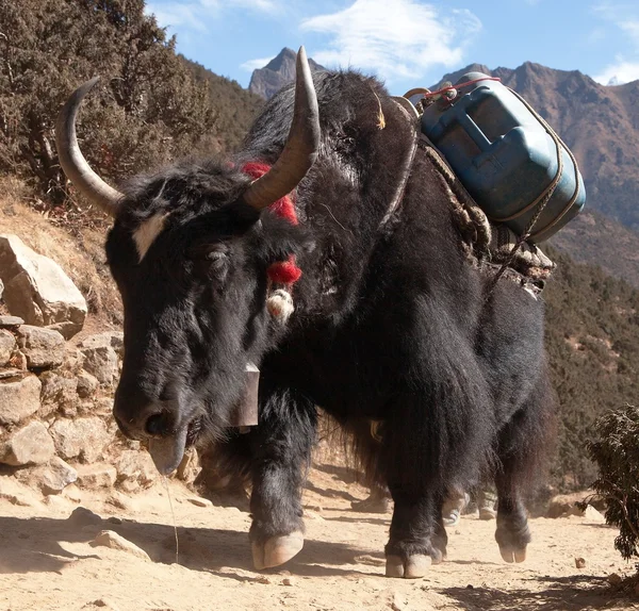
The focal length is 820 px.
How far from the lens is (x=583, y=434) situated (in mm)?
16750

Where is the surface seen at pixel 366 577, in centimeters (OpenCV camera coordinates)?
(21, 120, 364)

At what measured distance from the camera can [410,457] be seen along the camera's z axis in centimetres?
354

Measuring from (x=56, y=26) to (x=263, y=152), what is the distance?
6908 mm

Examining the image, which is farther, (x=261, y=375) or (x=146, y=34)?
(x=146, y=34)

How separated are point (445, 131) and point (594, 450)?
1.66m

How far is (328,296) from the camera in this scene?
3453 mm

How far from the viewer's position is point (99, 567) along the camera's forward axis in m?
3.01

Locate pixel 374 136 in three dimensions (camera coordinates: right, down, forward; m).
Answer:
(0.25, -0.76, 3.70)

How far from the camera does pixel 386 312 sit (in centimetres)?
349

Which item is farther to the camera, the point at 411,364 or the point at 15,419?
the point at 15,419

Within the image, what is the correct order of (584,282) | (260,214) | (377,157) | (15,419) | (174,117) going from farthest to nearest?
(584,282) → (174,117) → (15,419) → (377,157) → (260,214)

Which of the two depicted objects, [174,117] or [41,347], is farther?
[174,117]

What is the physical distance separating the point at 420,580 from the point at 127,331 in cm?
175

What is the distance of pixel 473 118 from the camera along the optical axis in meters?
4.02

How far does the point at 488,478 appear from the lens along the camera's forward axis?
4500 millimetres

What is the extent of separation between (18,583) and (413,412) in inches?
65.5

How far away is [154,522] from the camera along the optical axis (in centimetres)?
449

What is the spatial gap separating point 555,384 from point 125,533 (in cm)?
1621

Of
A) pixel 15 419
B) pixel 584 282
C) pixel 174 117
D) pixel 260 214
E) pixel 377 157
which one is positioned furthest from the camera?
pixel 584 282

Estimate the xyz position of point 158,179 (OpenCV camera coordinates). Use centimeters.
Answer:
(-61, -48, 312)

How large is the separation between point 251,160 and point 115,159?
17.3 feet

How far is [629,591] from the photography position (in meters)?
3.45
